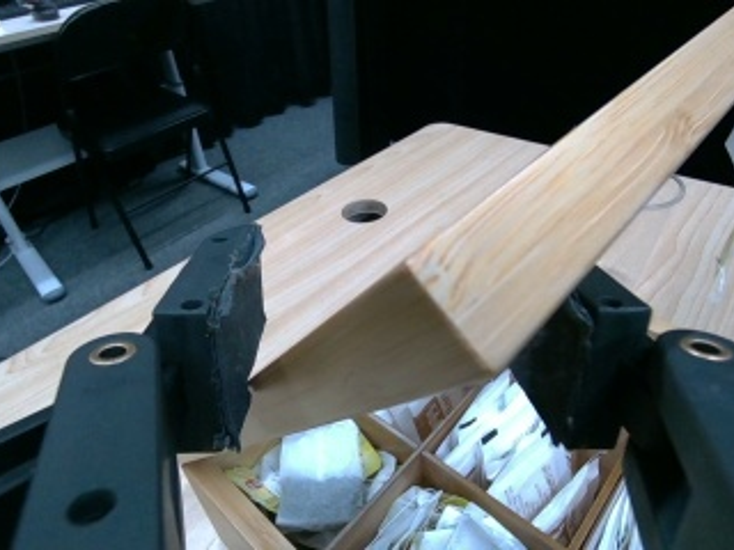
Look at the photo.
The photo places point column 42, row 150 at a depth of 163.8 cm.
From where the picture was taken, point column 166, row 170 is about 225.3 cm away.
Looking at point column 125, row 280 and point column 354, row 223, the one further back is point column 125, row 280.
